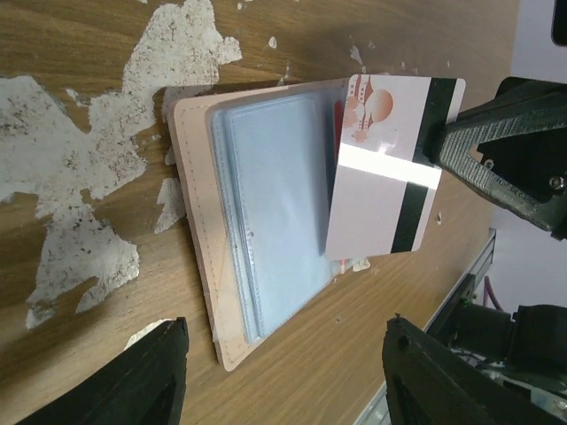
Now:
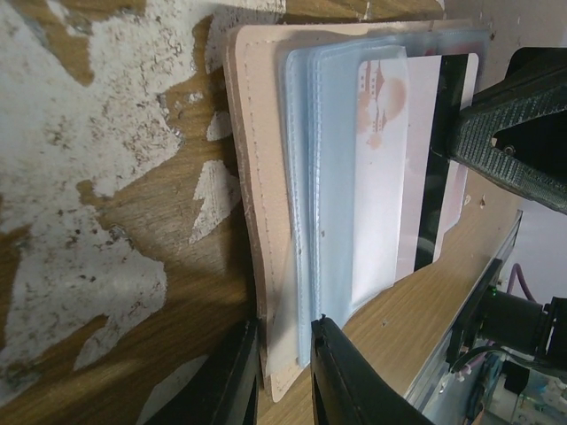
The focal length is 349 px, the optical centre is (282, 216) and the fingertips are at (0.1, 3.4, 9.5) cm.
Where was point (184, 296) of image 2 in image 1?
[152, 270]
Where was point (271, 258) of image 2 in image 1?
[209, 251]
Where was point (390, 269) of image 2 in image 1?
[328, 266]
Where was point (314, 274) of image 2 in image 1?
[248, 265]
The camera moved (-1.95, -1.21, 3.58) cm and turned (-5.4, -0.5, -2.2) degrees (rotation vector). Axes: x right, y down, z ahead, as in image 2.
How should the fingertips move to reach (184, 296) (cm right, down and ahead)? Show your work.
Same point in image 1: (152, 270)
Lens distortion: small
Corrected for the turn = (152, 270) rotated by (5.4, 0.5, 2.2) degrees = (155, 232)
Disparity in y = 232 − 296 = -64 px
Pixels from centre = 232 − 216 = 16 px
Depth = (focal length × move down − pixels from centre × move ahead) ÷ disparity = (349 × (-1.21) − 16 × 3.58) ÷ (-64) = (-422.29 − 57.28) ÷ (-64) = -479.57 ÷ (-64) = 7.5 cm
Right of the camera = (x − centre x) × depth ÷ focal length = (184 − 282) × 7.5 ÷ 349 = -2.1 cm
Down from the camera = (y − centre y) × depth ÷ focal length = (296 − 216) × 7.5 ÷ 349 = 1.7 cm
Offset = (right, down, depth) − fingertips = (-2.1, 1.7, 7.5) − (0.1, 3.4, 9.5) = (-2.2, -1.7, -2.0) cm
Would the fingertips close on that exact spot? no
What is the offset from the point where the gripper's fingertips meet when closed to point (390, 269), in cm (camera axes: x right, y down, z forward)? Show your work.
Same point in image 1: (328, 266)
Lens distortion: small
Corrected for the turn = (328, 266) rotated by (5.4, 0.5, 2.2) degrees = (329, 235)
Disparity in x = 329 − 390 = -61 px
Pixels from centre = 329 − 282 = 47 px
Depth = (focal length × move right − pixels from centre × move ahead) ÷ disparity = (349 × (-1.95) − 47 × 3.58) ÷ (-61) = (-680.55 − 168.26) ÷ (-61) = -848.81 ÷ (-61) = 13.9 cm
Right of the camera = (x − centre x) × depth ÷ focal length = (390 − 282) × 13.9 ÷ 349 = 4.3 cm
Down from the camera = (y − centre y) × depth ÷ focal length = (269 − 216) × 13.9 ÷ 349 = 2.1 cm
Offset = (right, down, depth) − fingertips = (4.3, 2.1, 13.9) − (0.1, 3.4, 9.5) = (4.2, -1.3, 4.4) cm
Would the fingertips close on that exact spot? no
